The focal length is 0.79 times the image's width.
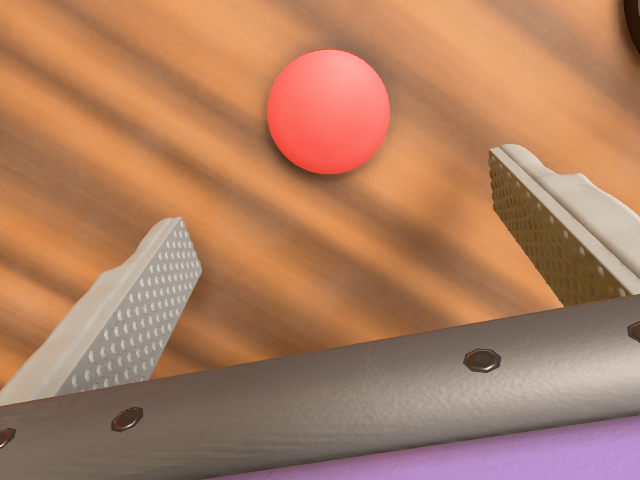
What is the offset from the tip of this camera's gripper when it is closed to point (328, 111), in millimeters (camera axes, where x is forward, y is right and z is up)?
(9, -3, 40)

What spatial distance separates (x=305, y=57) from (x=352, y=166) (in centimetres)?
4.6

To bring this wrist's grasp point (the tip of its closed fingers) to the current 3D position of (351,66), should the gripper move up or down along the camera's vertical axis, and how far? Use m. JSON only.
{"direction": "up", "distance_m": 0.055}

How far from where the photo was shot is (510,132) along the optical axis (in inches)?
8.14

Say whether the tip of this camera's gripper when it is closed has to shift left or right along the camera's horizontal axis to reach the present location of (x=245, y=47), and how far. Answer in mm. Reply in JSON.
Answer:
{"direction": "left", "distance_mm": 35}

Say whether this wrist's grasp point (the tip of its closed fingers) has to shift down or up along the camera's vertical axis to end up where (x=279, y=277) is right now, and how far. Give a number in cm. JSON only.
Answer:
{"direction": "down", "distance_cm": 2.7}

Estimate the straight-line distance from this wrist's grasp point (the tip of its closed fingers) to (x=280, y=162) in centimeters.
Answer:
4.4

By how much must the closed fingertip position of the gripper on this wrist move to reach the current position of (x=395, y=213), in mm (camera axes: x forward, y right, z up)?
(37, 27, 2)

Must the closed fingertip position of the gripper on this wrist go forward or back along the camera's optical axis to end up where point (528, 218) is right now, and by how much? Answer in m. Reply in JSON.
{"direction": "back", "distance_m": 0.044}

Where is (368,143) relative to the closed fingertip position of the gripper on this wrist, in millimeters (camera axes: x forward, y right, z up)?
(14, 13, 28)

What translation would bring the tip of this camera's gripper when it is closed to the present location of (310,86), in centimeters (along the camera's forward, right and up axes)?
(0.6, -0.9, 4.8)

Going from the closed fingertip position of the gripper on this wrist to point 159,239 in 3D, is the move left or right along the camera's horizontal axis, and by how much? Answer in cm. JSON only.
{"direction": "left", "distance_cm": 6.0}

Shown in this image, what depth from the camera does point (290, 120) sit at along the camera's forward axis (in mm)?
197

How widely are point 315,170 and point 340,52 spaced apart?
4.6 centimetres

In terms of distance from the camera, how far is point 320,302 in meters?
0.242

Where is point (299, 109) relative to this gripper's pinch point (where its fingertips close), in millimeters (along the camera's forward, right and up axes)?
(9, -14, 40)

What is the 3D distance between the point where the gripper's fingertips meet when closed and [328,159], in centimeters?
2.8

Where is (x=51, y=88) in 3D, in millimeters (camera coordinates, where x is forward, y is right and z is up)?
(207, -110, 62)

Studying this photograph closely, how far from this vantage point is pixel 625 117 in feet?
0.664

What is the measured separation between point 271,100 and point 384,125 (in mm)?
45
